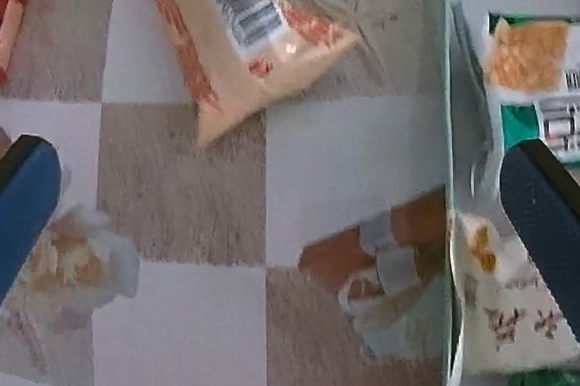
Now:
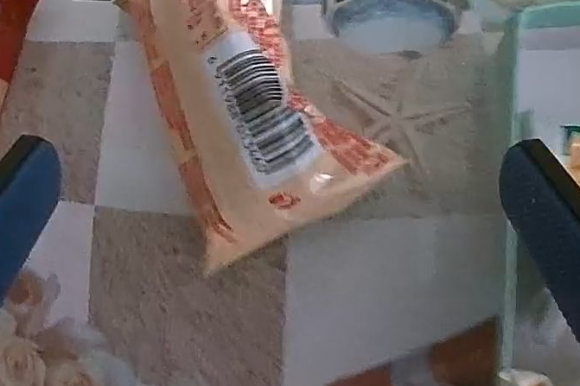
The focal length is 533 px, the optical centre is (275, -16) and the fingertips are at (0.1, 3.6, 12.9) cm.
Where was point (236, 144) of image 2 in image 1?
[222, 24]
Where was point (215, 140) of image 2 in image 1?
[205, 22]
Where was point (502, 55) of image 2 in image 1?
out of view
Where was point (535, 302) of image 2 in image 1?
[476, 159]
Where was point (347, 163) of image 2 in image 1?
[311, 39]
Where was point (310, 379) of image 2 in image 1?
[290, 242]
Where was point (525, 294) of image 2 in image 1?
[465, 152]
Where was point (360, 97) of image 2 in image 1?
out of view
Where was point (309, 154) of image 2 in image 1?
[280, 29]
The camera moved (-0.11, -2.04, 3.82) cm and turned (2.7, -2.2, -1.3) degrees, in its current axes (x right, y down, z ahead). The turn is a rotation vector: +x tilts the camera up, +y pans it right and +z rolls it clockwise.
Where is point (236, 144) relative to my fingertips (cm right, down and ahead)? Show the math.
Same point in image 1: (222, 24)
Lens distortion: small
With the camera's turn undone = (222, 24) rotated by (-2.7, 2.2, 1.3) degrees = (241, 48)
Disparity in y = 48 - 144 = -96 px
Pixels from centre = 48 - (-16) = 64 px
Depth = (focal length * move down - pixels from centre * move ahead) / disparity = (533 * (-2.04) - 64 * 3.82) / (-96) = (-1087.32 - 244.48) / (-96) = -1331.8 / (-96) = 13.9 cm
Right of the camera ~ -1.1 cm
Down from the camera ~ 4.3 cm
Offset = (right, down, depth) - fingertips = (-1.1, 4.3, 13.9) - (0.1, 3.6, 12.9) = (-1.2, 0.7, 1.0) cm
Between the fingers? maybe
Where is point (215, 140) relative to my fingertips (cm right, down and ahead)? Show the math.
Same point in image 1: (205, 22)
Lens distortion: small
With the camera's turn undone = (205, 22) rotated by (-2.7, 2.2, 1.3) degrees = (224, 46)
Disparity in y = 46 - 140 = -94 px
Pixels from centre = 46 - (-16) = 62 px
Depth = (focal length * move down - pixels from centre * move ahead) / disparity = (533 * (-2.04) - 62 * 3.82) / (-94) = (-1087.32 - 236.84) / (-94) = -1324.16 / (-94) = 14.1 cm
Right of the camera ~ -1.6 cm
Down from the camera ~ 4.3 cm
Offset = (right, down, depth) - fingertips = (-1.6, 4.3, 14.1) - (0.1, 3.6, 12.9) = (-1.7, 0.7, 1.2) cm
Between the fingers? maybe
